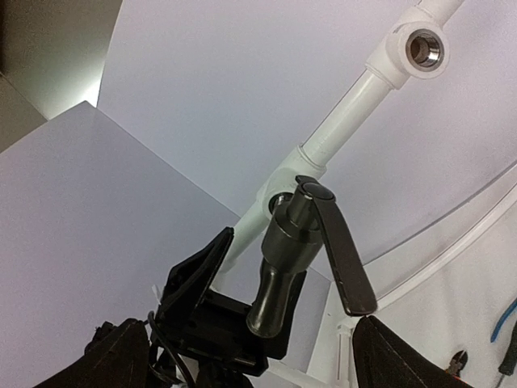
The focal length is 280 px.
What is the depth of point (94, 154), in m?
0.664
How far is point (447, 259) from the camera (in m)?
0.445
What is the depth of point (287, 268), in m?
0.140
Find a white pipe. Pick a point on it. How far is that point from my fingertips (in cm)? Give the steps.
Where the fingertips would meet: pixel (250, 336), depth: about 9.3 cm
White pipe: pixel (368, 90), depth: about 18.6 cm
Ahead = object depth - fingertip depth = 18.6 - 9.3 = 9.3 cm
Right of the fingertips: about 8.8 cm
Down from the fingertips: about -13.0 cm
Distance = sqrt(ahead^2 + right^2 + down^2) = sqrt(9.3^2 + 8.8^2 + (-13.0)^2) = 18.2 cm
